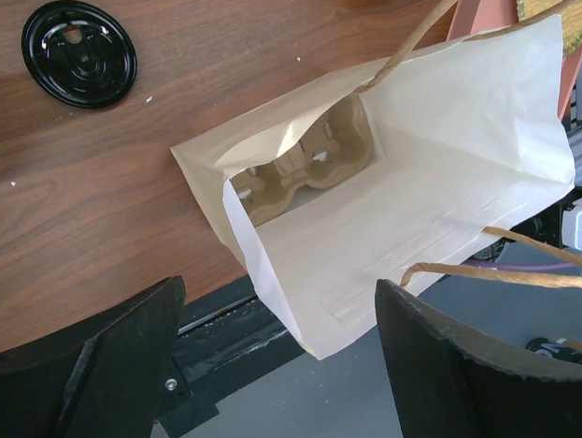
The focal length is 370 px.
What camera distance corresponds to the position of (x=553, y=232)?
1.472 ft

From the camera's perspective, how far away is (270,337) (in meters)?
0.49

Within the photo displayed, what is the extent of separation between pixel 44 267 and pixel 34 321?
0.199 feet

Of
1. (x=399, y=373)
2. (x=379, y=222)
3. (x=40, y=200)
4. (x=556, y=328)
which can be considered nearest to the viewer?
(x=399, y=373)

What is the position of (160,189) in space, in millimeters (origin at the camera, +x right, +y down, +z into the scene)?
(-143, -32, 401)

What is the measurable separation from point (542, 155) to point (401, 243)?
11.2 centimetres

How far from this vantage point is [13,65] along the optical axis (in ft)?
1.09

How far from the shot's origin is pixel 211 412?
479mm

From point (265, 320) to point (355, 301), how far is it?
0.28m

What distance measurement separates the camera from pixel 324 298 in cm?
24.0

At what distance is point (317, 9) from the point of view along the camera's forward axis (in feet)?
1.38

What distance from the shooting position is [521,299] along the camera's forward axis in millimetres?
677

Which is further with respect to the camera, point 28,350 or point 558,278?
point 558,278

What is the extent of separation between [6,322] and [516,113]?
1.629ft

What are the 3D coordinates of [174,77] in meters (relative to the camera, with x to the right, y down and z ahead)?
(-0.122, -0.148, 0.381)

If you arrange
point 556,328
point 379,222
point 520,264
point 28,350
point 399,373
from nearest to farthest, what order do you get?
point 28,350
point 399,373
point 379,222
point 520,264
point 556,328

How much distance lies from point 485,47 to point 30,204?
416 millimetres

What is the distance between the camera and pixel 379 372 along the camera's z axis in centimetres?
57.3

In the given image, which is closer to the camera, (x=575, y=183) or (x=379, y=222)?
(x=379, y=222)

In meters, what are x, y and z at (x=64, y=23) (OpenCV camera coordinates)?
(-0.200, -0.172, 0.324)

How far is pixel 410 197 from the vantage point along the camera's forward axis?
1.058ft

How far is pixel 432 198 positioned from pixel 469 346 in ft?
0.80

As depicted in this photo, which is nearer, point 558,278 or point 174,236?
point 558,278
